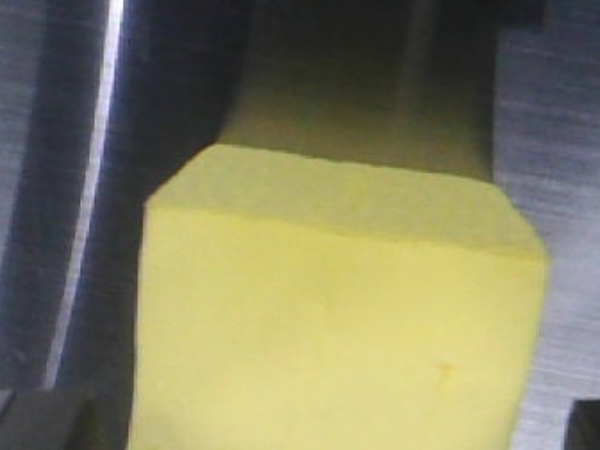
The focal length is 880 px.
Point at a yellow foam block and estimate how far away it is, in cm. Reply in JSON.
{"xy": [340, 311], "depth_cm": 12.5}
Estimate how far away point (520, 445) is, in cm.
18.6
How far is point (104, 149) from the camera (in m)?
0.177
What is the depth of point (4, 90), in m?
0.177
